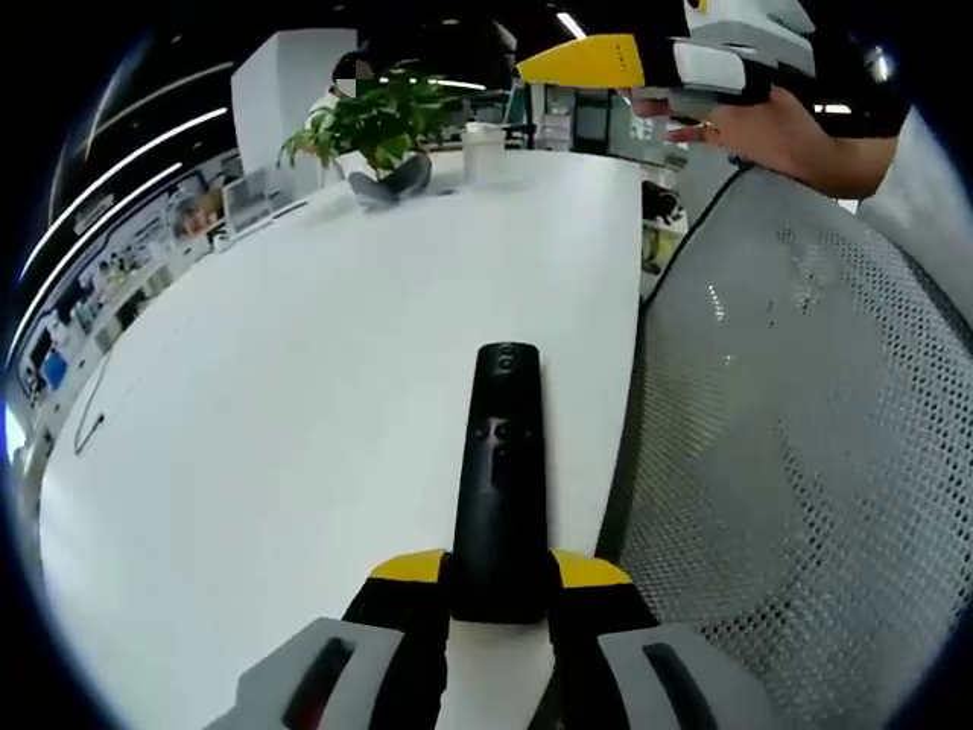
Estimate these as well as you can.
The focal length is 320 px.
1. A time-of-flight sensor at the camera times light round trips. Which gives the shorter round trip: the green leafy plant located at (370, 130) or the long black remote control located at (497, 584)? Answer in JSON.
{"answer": "the long black remote control"}
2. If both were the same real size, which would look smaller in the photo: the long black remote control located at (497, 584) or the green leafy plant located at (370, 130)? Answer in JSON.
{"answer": "the green leafy plant"}
